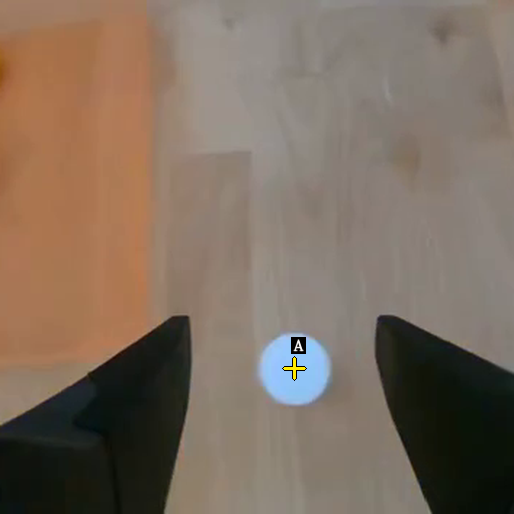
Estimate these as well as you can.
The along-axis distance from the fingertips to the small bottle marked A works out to 5.3 cm.
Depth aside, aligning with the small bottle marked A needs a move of 0.8 cm right and 4.2 cm down.
